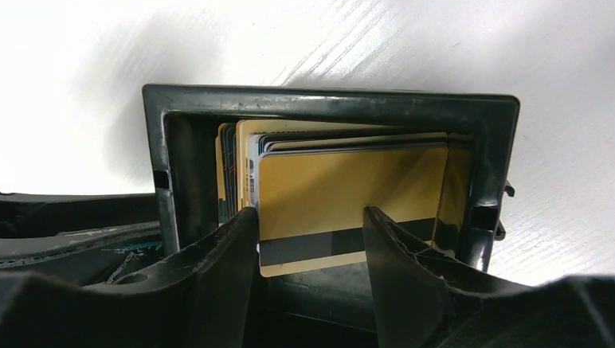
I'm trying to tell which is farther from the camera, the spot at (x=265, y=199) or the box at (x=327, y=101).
The spot at (x=265, y=199)
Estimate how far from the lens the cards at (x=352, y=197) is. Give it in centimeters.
14.3 cm
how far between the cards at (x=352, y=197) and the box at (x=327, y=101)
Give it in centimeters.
5.1 cm
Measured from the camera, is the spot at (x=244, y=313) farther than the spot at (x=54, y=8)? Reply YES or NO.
NO
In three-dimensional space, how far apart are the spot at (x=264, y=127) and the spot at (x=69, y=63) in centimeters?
17.3 cm
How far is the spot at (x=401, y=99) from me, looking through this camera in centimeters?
10.4 cm
